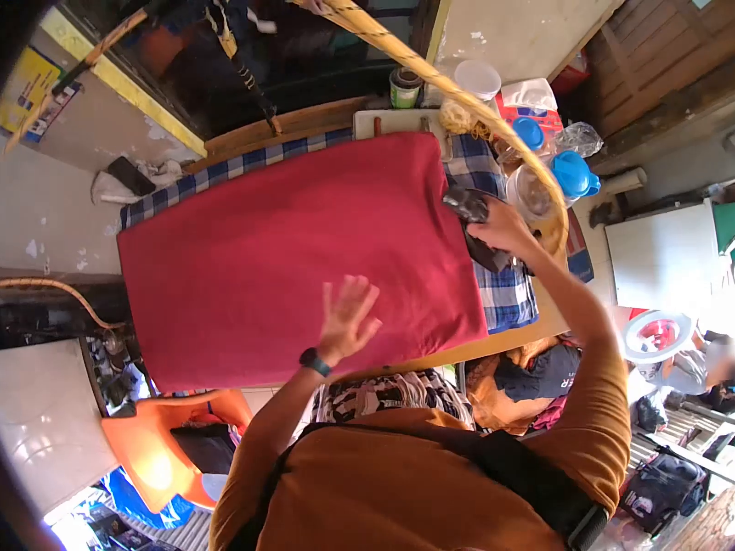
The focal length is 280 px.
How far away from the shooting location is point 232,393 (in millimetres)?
892

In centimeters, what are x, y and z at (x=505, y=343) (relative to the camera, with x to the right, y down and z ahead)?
(36.0, 18.4, 67.0)

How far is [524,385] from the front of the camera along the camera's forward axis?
64.7 cm

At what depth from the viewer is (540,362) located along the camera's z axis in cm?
66.0

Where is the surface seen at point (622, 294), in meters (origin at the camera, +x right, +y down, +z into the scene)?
(1.544, 0.135, 1.210)

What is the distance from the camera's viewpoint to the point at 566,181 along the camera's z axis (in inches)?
15.76

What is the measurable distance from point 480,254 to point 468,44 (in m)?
0.43

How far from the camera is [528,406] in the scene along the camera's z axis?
71.9cm

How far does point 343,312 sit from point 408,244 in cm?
18.4

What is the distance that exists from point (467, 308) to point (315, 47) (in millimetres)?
1231

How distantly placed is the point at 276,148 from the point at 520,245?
54.7 cm

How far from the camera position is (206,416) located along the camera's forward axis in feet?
2.72

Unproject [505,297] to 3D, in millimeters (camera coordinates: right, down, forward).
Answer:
(299, 51, 567)

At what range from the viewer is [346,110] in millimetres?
584

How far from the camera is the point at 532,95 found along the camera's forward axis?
1.515 ft

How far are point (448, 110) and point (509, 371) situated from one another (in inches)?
26.90

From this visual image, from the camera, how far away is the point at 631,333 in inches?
37.29

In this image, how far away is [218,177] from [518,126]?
682 mm
